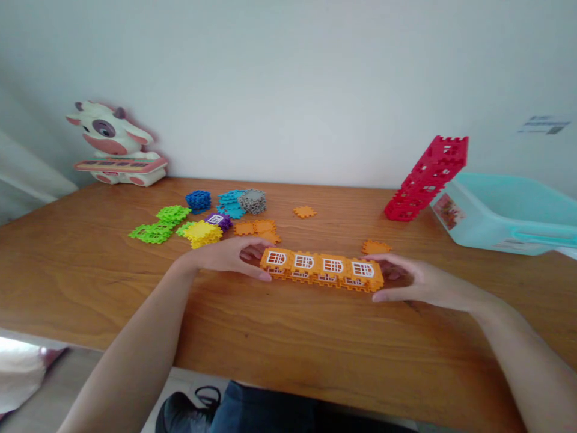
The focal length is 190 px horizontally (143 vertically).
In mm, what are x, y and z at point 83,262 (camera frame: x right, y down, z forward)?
(-428, 127, 350)

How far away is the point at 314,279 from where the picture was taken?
0.35m

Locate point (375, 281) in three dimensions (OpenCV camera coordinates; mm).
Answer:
(132, 133, 312)

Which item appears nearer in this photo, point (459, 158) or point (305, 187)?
point (459, 158)

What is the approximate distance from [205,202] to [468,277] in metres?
0.60

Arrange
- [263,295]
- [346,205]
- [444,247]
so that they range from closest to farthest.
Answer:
[263,295]
[444,247]
[346,205]

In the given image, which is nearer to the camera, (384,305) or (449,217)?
(384,305)

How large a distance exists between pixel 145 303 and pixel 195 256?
0.309 ft

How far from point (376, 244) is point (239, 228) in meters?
0.32

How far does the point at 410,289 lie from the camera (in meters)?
0.28

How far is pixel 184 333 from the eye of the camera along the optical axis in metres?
0.27

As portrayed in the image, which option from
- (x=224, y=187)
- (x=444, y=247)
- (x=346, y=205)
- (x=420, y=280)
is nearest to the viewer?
(x=420, y=280)

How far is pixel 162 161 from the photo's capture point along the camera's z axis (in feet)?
1.90

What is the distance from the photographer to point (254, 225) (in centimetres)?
46.6

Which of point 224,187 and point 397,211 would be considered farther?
point 224,187

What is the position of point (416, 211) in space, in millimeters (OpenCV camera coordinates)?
(302, -17, 480)

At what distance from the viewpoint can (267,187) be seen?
645 millimetres

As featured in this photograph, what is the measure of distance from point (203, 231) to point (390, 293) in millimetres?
339

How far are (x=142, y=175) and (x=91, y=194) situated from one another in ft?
0.69

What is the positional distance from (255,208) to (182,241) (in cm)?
20.5

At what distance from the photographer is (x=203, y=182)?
2.178ft

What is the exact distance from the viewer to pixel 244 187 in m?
0.64

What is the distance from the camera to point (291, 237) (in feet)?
1.45
